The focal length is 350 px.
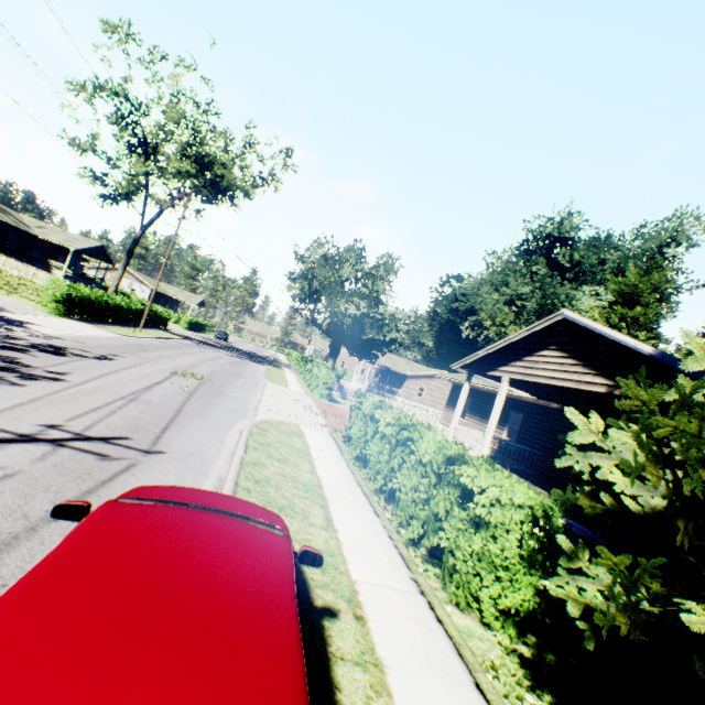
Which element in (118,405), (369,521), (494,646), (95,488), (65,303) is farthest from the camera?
(65,303)

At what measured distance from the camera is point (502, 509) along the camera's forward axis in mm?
5188

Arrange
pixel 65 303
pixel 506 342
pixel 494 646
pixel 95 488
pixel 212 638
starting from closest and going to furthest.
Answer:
1. pixel 212 638
2. pixel 494 646
3. pixel 95 488
4. pixel 506 342
5. pixel 65 303

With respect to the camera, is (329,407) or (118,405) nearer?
(118,405)

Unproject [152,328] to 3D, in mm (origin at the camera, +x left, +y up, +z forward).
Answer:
(19692, 2333, 34719)

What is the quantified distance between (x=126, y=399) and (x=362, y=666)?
9.35 metres

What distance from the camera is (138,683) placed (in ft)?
4.24

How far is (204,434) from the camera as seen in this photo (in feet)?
30.7

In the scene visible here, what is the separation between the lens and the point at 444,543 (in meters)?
5.92

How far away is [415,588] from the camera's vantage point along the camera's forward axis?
5.36 m

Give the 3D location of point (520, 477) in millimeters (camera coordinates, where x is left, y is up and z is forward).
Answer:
(-6676, -4968, 14008)

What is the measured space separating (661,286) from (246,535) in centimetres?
5307

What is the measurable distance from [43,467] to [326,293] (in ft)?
74.6

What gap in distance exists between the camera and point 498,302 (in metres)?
56.2

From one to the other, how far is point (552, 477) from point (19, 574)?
1766 centimetres

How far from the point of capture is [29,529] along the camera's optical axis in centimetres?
405

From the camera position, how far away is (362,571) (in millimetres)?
5344

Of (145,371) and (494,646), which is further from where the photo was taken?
(145,371)

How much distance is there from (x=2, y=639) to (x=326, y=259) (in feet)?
103

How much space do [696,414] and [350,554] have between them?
16.0ft

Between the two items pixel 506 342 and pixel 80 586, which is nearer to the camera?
pixel 80 586

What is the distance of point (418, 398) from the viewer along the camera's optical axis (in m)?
50.0

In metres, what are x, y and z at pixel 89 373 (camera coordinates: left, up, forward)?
(8.41, -0.69, 11.29)
